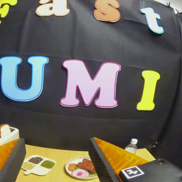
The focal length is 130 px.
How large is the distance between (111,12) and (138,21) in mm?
220

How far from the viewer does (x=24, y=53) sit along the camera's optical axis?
2.416 feet

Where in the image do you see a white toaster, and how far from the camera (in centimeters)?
[0,137], 51.7 centimeters

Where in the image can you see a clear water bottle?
(131,146)

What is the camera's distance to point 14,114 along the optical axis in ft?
2.518

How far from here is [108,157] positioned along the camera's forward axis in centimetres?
10.3

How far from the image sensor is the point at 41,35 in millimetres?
739

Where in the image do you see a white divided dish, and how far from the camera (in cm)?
(38, 165), 53.1 cm

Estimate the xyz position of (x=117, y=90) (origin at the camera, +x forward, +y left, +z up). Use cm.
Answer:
(84.4, -16.8, 0.2)

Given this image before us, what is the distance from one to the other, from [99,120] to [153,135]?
50.9 centimetres

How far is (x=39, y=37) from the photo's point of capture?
2.428ft

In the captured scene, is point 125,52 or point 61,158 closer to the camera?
point 61,158

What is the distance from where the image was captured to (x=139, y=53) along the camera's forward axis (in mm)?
844

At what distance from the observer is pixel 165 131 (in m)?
0.932

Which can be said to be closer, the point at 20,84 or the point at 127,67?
the point at 20,84

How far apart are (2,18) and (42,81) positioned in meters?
0.649

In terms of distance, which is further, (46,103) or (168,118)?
(168,118)

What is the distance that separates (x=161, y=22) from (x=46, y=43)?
0.950m

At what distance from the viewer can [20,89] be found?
757 mm

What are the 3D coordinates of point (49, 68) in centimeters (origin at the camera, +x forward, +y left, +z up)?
(77.0, 25.1, 15.7)
